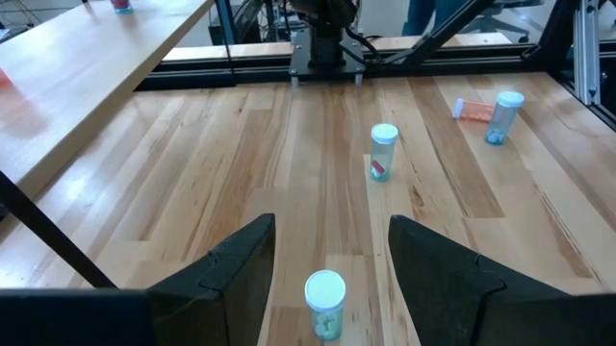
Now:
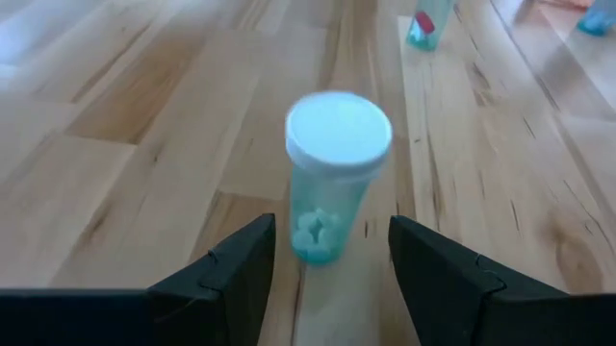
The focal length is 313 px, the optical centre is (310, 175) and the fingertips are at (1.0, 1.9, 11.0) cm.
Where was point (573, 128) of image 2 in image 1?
[475, 229]
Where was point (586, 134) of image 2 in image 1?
[483, 232]
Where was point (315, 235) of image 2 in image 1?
[326, 326]
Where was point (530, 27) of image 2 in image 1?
[453, 145]
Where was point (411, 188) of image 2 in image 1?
[376, 288]
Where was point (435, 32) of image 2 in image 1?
[385, 171]
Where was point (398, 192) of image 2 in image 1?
[369, 291]
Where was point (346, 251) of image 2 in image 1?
[343, 332]
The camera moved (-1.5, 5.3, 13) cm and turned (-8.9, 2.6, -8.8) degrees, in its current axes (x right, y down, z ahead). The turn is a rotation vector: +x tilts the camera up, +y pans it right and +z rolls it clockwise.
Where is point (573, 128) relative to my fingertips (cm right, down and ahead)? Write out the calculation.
Match in image 1: (475, 229)
Lens distortion: small
With the camera's turn undone = (475, 229) rotated by (8.9, -2.6, 8.8) degrees = (448, 202)
Shift in x = 448 - 573 = -125 px
Pixels from centre = 448 - 310 = 138 px
Depth = (focal length · move right - pixels from centre · move ahead) / shift = (313 · (-1.5) - 138 · 13) / (-125) = (-469.5 - 1794) / (-125) = -2263.5 / (-125) = 18.1 cm
Right of the camera ≈ 15.4 cm
Down from the camera ≈ -2.8 cm
From the fingertips = (right, down, depth) - fingertips = (15.4, -2.8, 18.1) - (1.0, 1.9, 11.0) = (14.4, -4.7, 7.1) cm
Would closing now pinch that exact spot? no
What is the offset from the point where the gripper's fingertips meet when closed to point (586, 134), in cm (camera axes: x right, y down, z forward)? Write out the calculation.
Match in image 1: (483, 232)
Lens distortion: small
With the camera's turn undone = (483, 232) rotated by (8.9, -2.6, 8.8) degrees = (455, 206)
Shift in x = 455 - 586 = -131 px
Pixels from centre = 455 - 310 = 145 px
Depth = (focal length · move right - pixels from centre · move ahead) / shift = (313 · (-1.5) - 145 · 13) / (-131) = (-469.5 - 1885) / (-131) = -2354.5 / (-131) = 18.0 cm
Right of the camera ≈ 16.1 cm
Down from the camera ≈ -2.4 cm
From the fingertips = (right, down, depth) - fingertips = (16.1, -2.4, 18.0) - (1.0, 1.9, 11.0) = (15.1, -4.3, 7.0) cm
Would closing now pinch that exact spot? no
